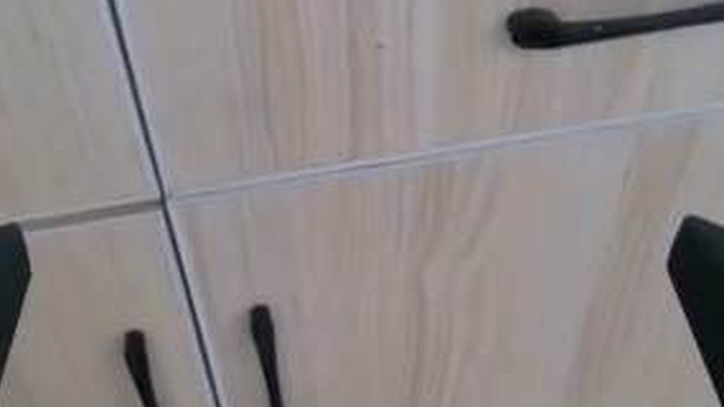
**How far is it from pixel <511, 258> over to pixel <367, 143>? (in inches)**
5.5 inches.

**depth of pixel <39, 354>
(in inches)**
17.4 inches.

**Depth to pixel <511, 258>, please. (in inches)**
19.3 inches.

**Which one is more in the foreground, pixel <222, 380> or pixel <367, 143>?**
Pixel <367, 143>.

**Find the depth of pixel <275, 354>. (in inches)**
19.3 inches.

**Can you tell how far pixel <326, 339> is from the camera? (in inches)**
19.4 inches.

